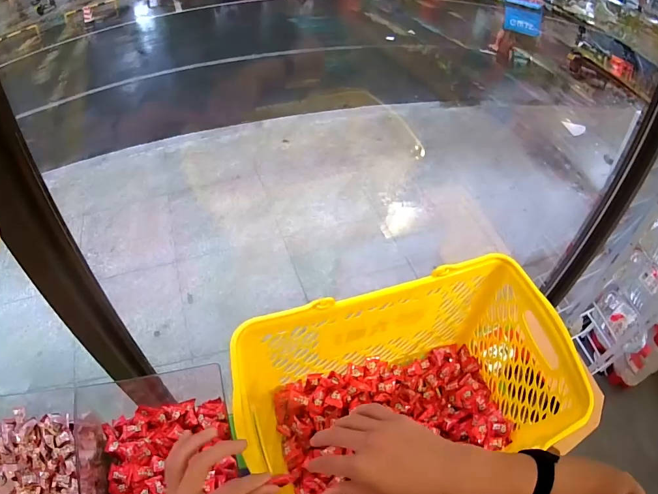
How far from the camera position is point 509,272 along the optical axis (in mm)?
617

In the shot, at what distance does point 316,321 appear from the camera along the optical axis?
56.1cm

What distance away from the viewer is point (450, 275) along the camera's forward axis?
0.603m

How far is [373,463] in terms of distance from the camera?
1.036ft

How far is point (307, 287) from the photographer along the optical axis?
2053mm

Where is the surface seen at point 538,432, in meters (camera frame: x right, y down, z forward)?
(0.344, 0.286, 0.526)

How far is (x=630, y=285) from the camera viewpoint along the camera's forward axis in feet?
4.378

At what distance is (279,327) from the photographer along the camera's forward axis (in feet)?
1.762

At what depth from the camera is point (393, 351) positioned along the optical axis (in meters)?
0.713

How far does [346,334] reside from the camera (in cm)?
61.0

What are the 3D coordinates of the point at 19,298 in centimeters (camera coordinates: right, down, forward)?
(-197.3, 31.2, 199.3)
